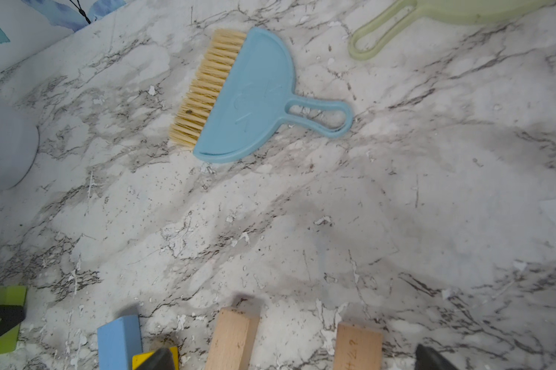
With respect to the fingers, the light-blue block at <118, 335> is located on the left.
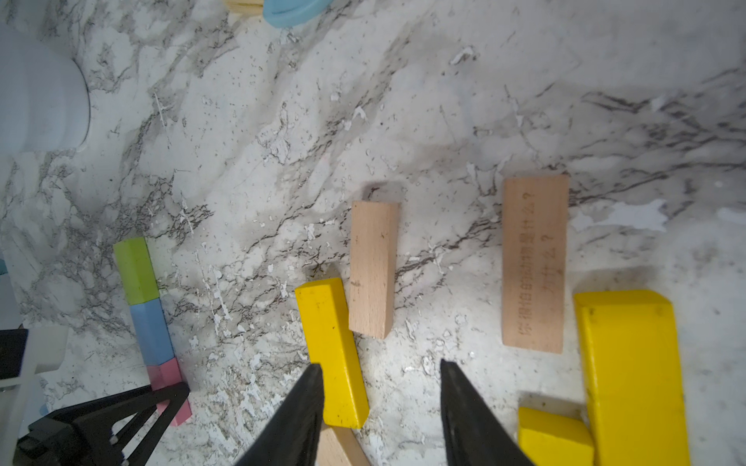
With respect to the fingers, the blue block at <151, 332> is located on the left.
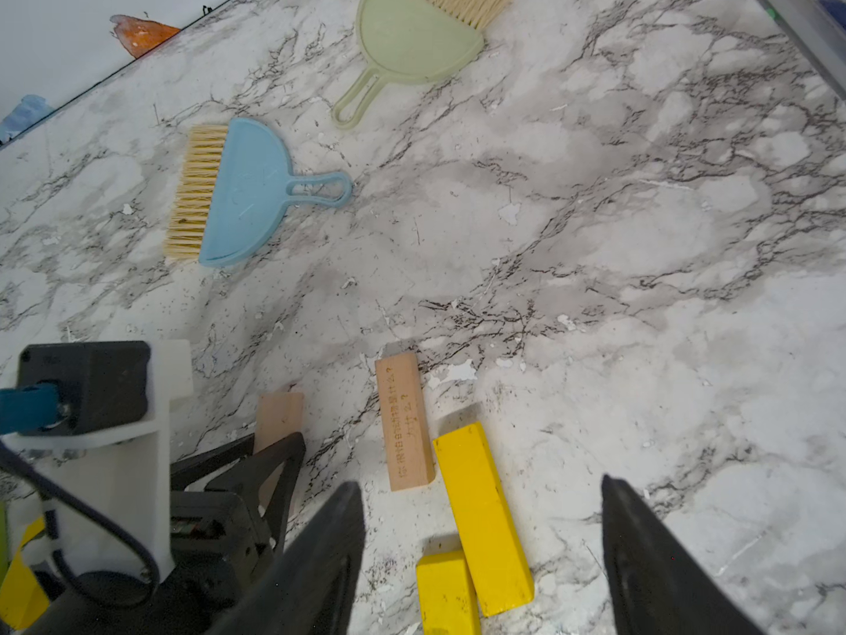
With respect to the fingers, the blue brush at <235, 195> is located on the left.
